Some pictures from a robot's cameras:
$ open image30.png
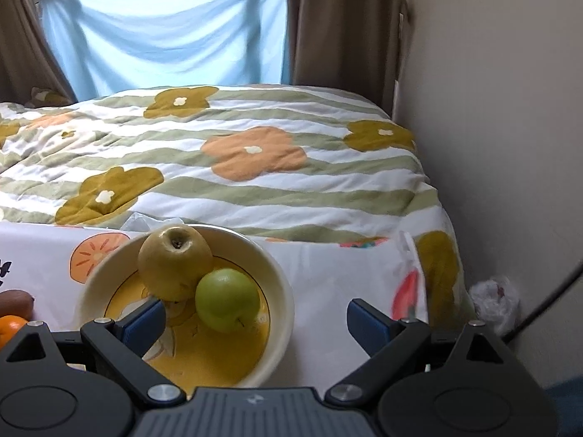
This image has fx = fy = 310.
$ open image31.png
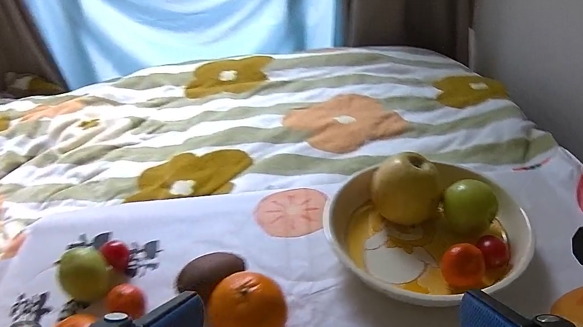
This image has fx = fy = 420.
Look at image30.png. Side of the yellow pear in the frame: left.
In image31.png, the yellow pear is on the right.
